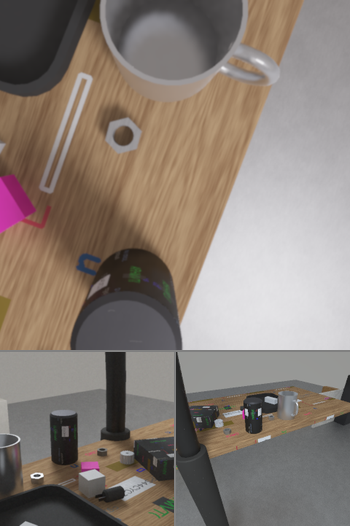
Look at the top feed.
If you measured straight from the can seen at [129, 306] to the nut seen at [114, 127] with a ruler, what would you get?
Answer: About 6.0 inches.
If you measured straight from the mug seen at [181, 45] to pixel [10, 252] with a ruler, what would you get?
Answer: About 8.7 inches.
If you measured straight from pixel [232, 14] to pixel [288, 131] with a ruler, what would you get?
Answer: About 40.6 inches.
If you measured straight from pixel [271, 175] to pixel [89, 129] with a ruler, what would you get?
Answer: About 38.8 inches.
